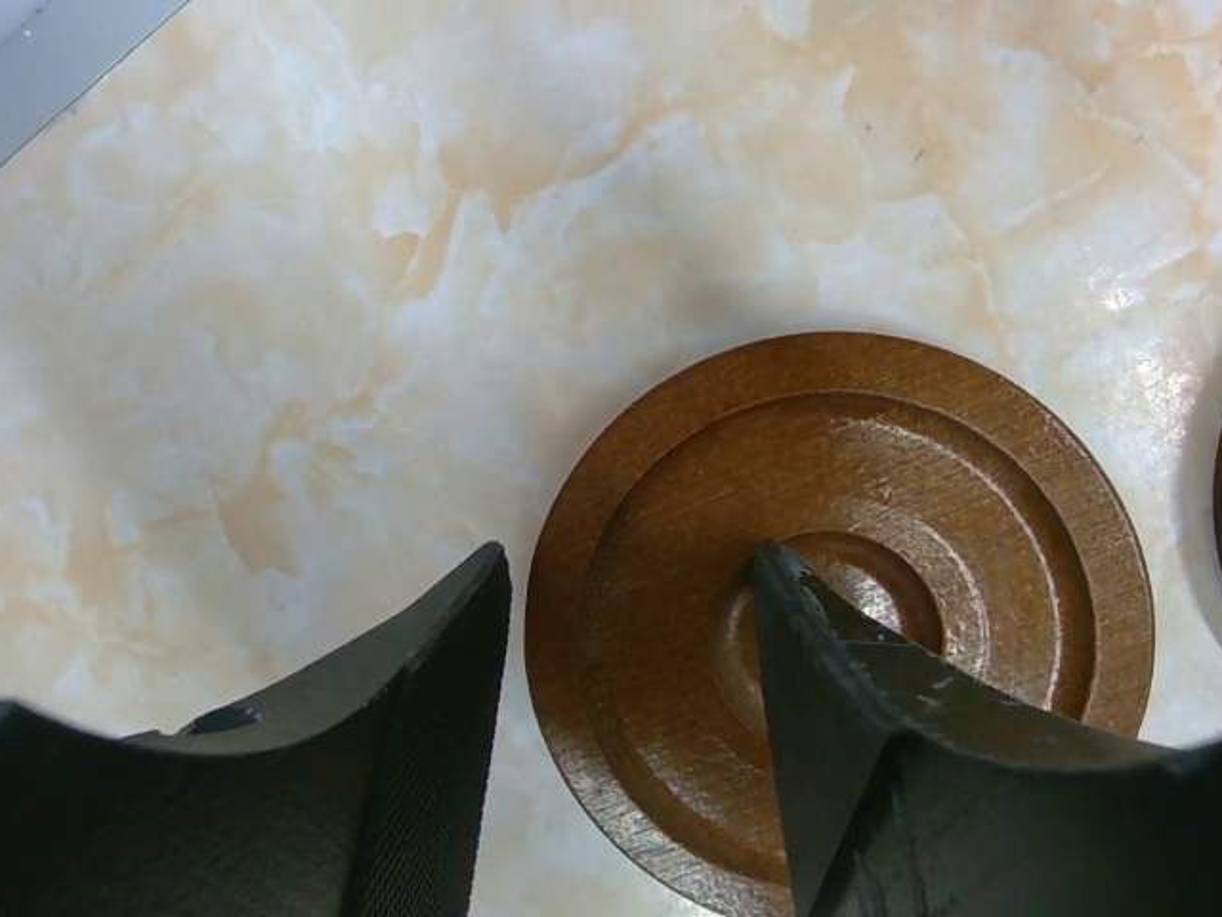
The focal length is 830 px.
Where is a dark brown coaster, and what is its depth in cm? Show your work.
Position in the image: (850, 447)
Edge pixels: (548, 738), (1089, 457)
Span in pixels = √((1089 - 548)² + (738 - 457)²) = 610 px
True span ≈ 10.8 cm
Depth = focal length · true span / span in pixels = 830 · 10.8 / 610 = 14.7 cm
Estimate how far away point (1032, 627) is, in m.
0.14
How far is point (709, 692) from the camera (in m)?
0.15
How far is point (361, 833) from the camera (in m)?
0.07
